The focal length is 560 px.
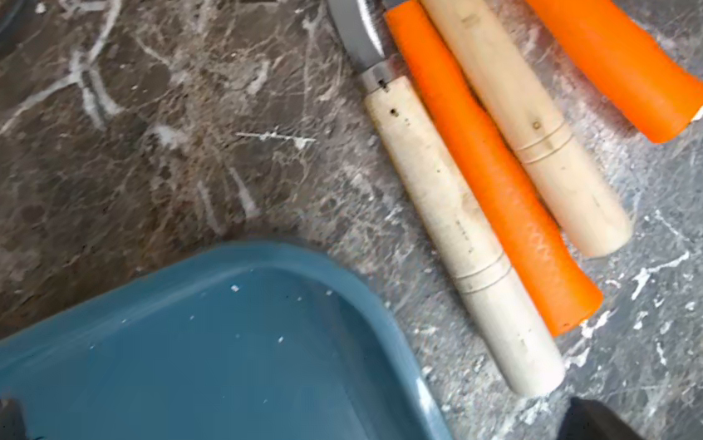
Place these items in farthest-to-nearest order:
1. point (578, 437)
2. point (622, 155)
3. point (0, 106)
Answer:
point (622, 155)
point (0, 106)
point (578, 437)

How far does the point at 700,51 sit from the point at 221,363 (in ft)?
0.81

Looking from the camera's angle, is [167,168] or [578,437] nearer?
[578,437]

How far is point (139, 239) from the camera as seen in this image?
0.809ft

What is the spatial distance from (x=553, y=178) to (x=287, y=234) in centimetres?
11.4

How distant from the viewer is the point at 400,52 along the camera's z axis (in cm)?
24.0

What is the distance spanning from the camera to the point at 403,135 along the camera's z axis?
0.23m

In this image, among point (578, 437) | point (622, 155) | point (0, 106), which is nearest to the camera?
point (578, 437)

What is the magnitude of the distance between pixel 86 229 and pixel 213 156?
6.5 cm

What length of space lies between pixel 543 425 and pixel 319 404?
4.04 inches

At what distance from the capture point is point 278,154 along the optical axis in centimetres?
24.5

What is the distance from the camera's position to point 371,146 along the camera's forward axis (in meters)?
0.25

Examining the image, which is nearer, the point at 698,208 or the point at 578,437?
the point at 578,437

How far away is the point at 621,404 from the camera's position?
0.28 m

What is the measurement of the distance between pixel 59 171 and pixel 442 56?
174 millimetres

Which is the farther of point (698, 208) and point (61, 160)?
point (698, 208)

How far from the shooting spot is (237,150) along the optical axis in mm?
243

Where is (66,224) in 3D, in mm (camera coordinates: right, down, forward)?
(-128, 1, 242)

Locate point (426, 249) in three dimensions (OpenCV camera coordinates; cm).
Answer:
(3.2, 1.0, 26.2)

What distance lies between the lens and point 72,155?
0.773 ft

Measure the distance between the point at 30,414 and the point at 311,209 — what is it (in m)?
0.15

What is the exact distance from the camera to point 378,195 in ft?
0.83

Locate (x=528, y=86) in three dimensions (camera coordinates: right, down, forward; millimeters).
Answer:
(70, -51, 226)
